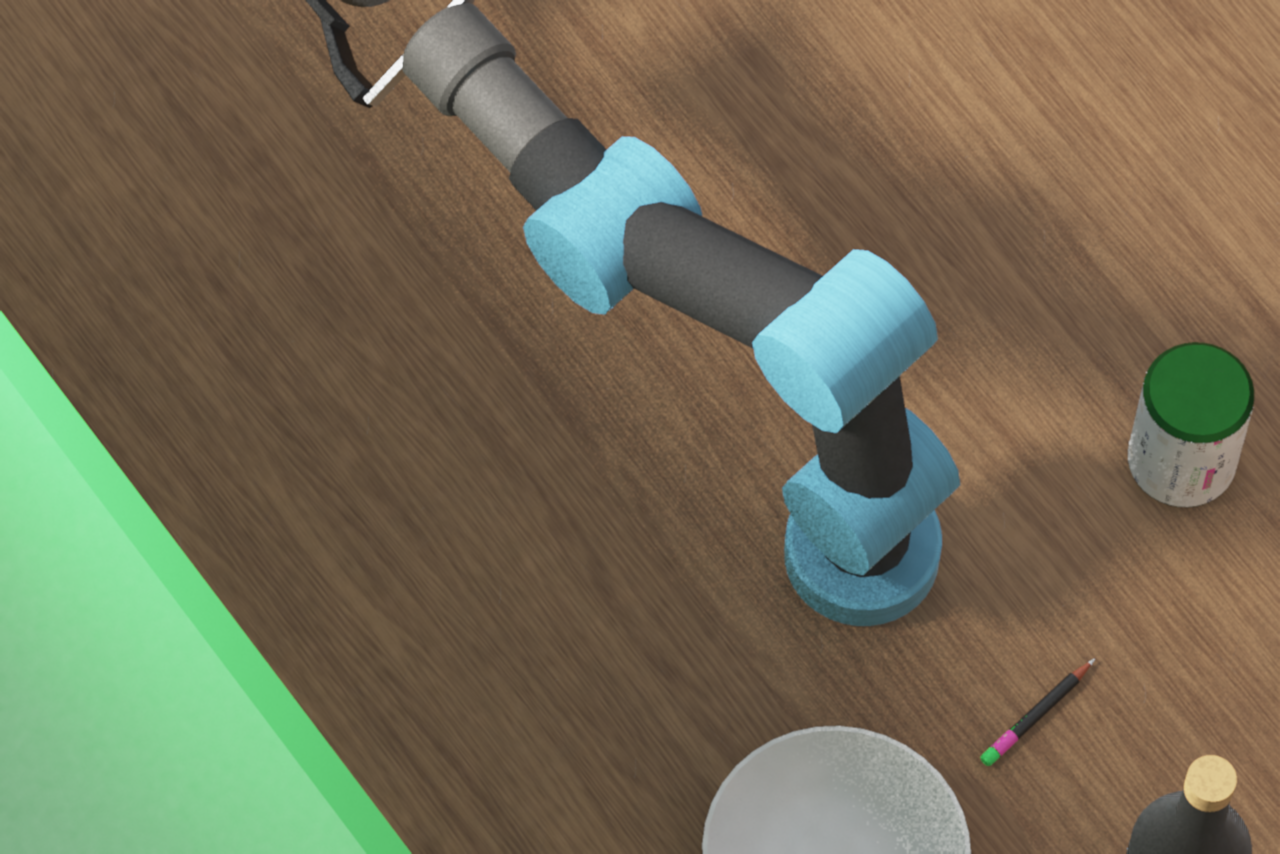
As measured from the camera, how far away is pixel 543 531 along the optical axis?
3927mm

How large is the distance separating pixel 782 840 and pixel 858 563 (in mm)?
190

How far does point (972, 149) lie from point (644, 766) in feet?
1.692

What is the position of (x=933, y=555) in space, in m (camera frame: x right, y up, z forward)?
(0.195, -0.085, 3.888)

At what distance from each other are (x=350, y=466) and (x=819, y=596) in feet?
1.090

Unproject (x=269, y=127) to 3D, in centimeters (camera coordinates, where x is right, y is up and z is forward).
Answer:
(-25.7, 20.7, 405.4)

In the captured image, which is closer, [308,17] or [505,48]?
[505,48]

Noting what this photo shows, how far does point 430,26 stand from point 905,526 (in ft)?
1.472

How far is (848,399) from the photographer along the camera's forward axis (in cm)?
364.8

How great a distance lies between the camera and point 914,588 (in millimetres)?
3879

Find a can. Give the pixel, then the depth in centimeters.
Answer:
(1190, 424), 385.0 centimeters

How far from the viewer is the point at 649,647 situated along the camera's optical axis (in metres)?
3.893

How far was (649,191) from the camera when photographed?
3750 millimetres

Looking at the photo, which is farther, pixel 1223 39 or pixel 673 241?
pixel 1223 39

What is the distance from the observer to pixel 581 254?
3.732 meters

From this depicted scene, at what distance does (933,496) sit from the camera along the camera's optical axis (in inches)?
149.84

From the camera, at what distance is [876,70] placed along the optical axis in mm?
4084
